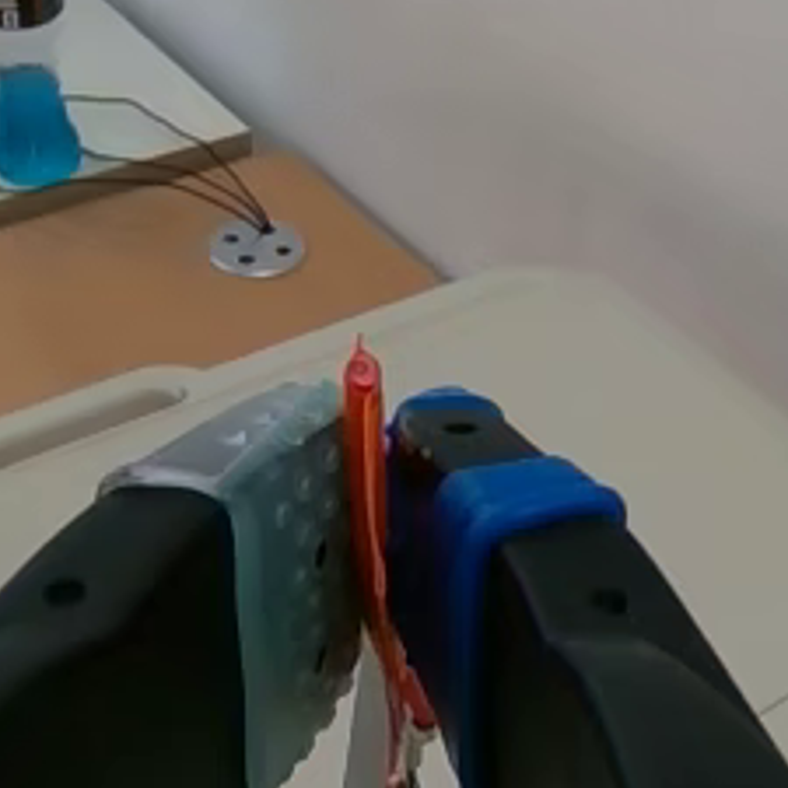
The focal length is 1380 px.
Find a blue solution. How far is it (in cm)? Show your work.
Position in the image: (36, 138)
Opposite edges: (36, 68), (36, 183)
Size in pixels = 183 − 68 = 115 px
True size ≈ 9.0 cm
Distance from the camera = focal length × true size ÷ size in pixels = 1380 × 9.0 ÷ 115 = 108.0 cm
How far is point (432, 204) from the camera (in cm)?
103.6
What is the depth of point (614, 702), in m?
0.08
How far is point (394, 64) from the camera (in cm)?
101.1
